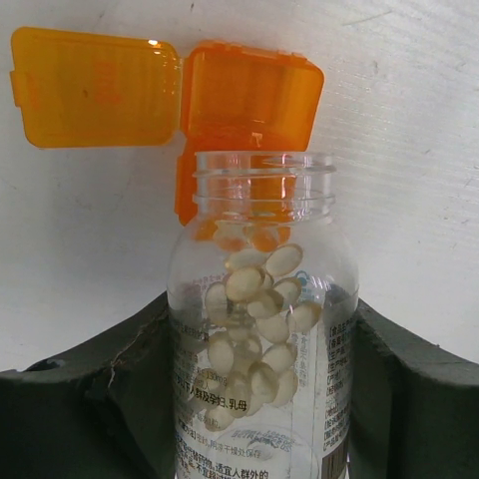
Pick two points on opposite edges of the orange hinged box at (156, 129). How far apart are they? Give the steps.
Real span ≈ 7.7 cm
Opposite edges: (23, 119), (307, 141)
Span in pixels = sqrt((307 - 23)^2 + (141 - 119)^2) = 285 px
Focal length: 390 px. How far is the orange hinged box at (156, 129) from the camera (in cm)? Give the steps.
Depth = focal length * real span / span in pixels = 390 * 7.7 / 285 = 10.5 cm
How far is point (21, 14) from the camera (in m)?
0.114
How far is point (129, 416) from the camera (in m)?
0.075
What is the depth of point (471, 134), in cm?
14.8
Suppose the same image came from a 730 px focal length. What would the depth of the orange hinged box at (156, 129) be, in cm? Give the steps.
Depth = focal length * real span / span in pixels = 730 * 7.7 / 285 = 19.7 cm
